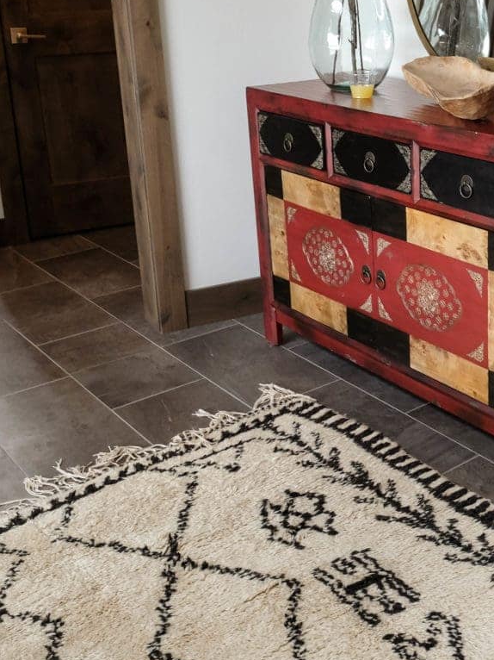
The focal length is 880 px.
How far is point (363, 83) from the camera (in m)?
2.537
